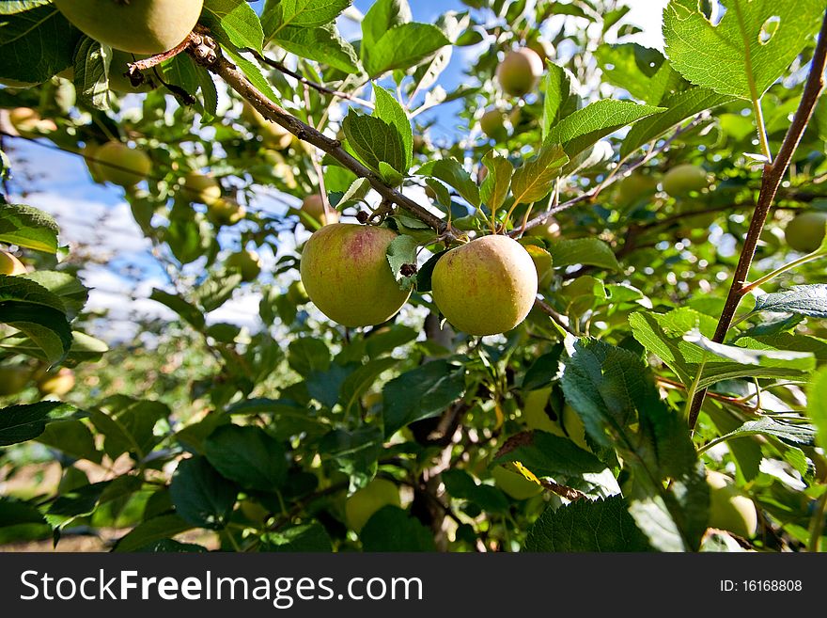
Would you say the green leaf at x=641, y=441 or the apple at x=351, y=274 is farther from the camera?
the apple
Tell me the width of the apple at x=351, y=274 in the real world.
66 mm
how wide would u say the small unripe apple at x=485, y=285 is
58 mm
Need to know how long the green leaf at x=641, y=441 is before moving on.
104 mm
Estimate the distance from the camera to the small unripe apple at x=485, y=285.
309 mm
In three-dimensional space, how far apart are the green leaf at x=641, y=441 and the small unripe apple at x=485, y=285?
108 mm
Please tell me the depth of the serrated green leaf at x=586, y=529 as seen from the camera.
273 mm
